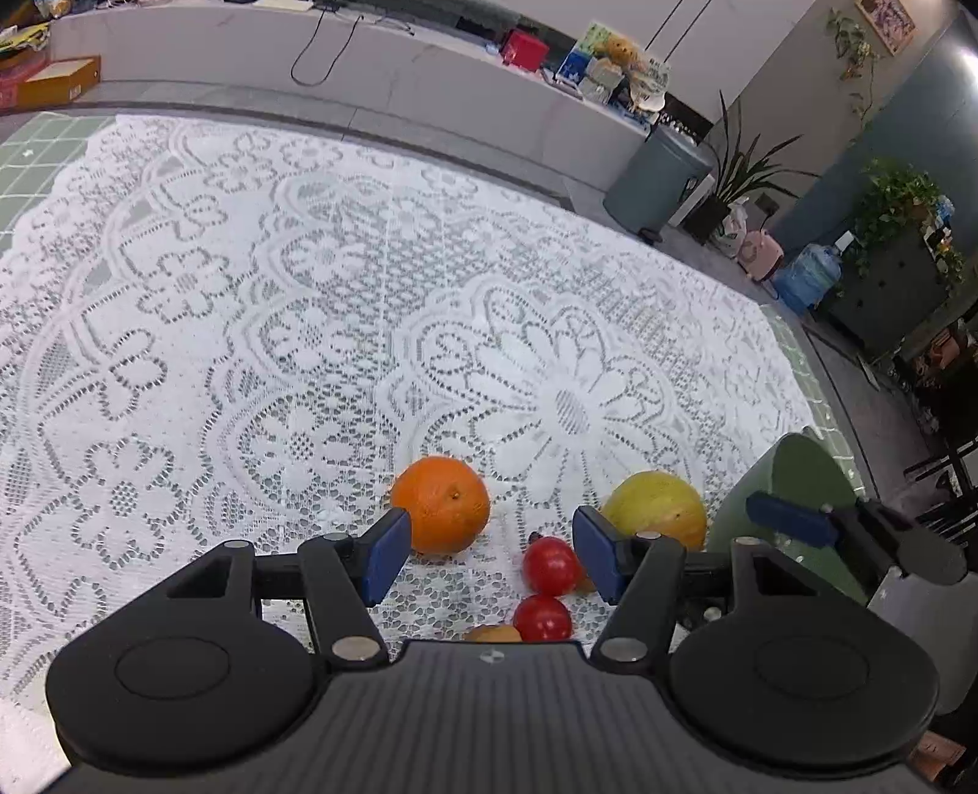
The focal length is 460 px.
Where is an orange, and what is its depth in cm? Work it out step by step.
Position in the image: (446, 500)
Opposite edges: (420, 459), (464, 548)
Apparent size = sqrt((464 - 420)**2 + (548 - 459)**2) = 99 px
Actual size ~ 4.6 cm
Distance = focal length * actual size / apparent size = 460 * 4.6 / 99 = 21.4 cm
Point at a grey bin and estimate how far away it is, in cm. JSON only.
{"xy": [647, 194], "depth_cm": 144.5}
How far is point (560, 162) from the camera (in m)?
1.532
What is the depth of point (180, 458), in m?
0.185
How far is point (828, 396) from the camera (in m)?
1.746
